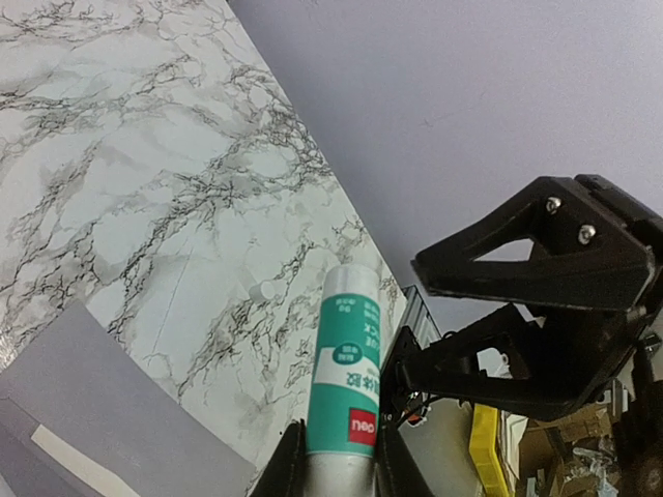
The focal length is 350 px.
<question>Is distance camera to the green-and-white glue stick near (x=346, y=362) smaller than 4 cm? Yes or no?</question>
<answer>no</answer>
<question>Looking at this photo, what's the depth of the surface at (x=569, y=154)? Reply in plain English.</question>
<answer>It's about 47.4 cm away.</answer>
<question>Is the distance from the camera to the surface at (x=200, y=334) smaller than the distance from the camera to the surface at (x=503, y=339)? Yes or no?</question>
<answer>no</answer>
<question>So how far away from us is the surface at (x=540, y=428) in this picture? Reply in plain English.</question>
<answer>Roughly 212.5 cm from the viewpoint.</answer>
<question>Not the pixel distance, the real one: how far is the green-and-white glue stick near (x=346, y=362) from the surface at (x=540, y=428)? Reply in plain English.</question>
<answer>Estimated: 284.5 cm.</answer>
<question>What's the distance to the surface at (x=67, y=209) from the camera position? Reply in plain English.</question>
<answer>I'd estimate 22.6 cm.</answer>
